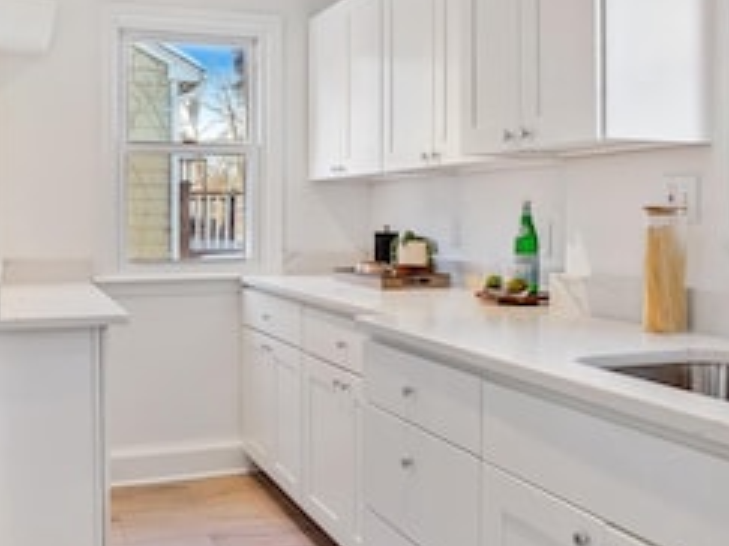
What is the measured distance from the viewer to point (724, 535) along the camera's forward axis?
1292mm

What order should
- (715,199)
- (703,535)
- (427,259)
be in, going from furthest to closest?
1. (427,259)
2. (715,199)
3. (703,535)

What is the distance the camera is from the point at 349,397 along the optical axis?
307cm

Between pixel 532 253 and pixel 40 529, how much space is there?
1.80 m

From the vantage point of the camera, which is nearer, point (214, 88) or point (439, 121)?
point (439, 121)

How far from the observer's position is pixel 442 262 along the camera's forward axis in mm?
3899

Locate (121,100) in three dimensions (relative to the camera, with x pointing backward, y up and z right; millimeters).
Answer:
(-4256, 825, -1160)

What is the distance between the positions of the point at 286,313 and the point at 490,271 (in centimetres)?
86

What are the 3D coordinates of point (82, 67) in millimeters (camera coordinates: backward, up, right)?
(-4136, 956, -1310)

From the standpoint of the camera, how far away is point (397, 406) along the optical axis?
7.63ft

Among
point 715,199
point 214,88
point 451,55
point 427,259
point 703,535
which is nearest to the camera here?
point 703,535

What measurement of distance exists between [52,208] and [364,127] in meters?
1.49

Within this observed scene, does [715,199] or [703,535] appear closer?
[703,535]

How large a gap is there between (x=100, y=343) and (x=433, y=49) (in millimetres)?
1594

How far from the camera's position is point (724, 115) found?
7.18ft

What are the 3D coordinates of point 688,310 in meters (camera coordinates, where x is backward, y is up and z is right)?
(-2.29, -0.09, 0.81)

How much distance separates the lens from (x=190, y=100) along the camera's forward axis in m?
4.45

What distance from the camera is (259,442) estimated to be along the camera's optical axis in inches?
162

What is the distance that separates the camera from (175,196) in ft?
14.6

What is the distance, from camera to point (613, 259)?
8.50 ft

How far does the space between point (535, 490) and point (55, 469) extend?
161cm

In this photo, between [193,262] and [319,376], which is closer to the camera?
[319,376]

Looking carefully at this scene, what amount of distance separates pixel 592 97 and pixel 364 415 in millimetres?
1064
